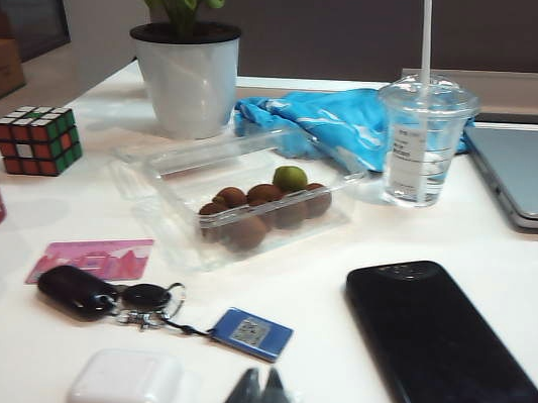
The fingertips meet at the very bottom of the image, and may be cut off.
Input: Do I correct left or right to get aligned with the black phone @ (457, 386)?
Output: Right.
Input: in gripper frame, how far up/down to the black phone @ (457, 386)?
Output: Down: 14.3 cm.
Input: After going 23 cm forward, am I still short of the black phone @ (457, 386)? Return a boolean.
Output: False
